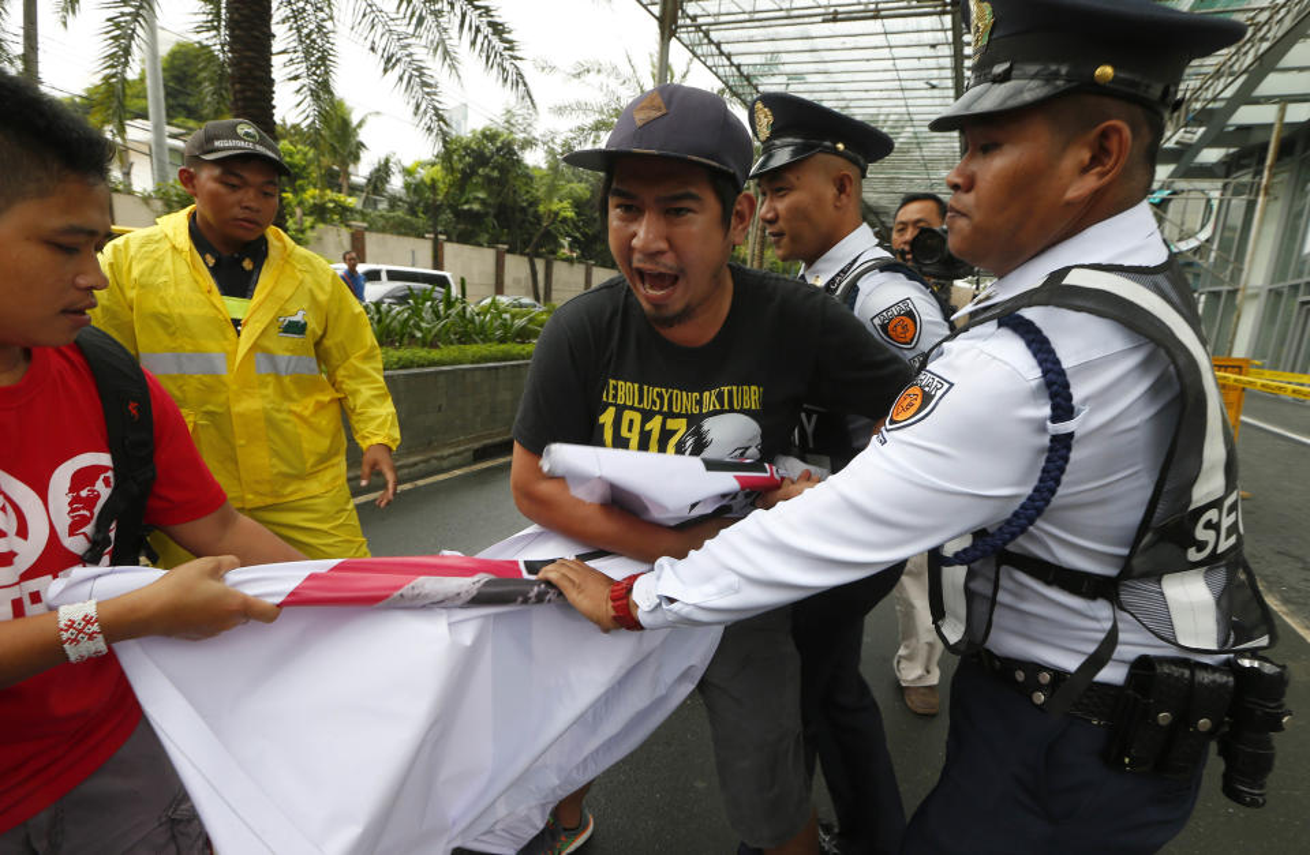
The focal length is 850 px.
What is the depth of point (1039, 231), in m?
1.052
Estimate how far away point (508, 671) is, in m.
1.251
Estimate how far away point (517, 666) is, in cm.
126.4
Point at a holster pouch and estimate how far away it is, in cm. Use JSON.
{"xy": [1168, 716], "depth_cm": 102.0}
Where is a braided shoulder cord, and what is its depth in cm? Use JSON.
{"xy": [1054, 447], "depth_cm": 96.3}
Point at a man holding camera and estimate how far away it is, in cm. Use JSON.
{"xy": [916, 569], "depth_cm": 249.5}
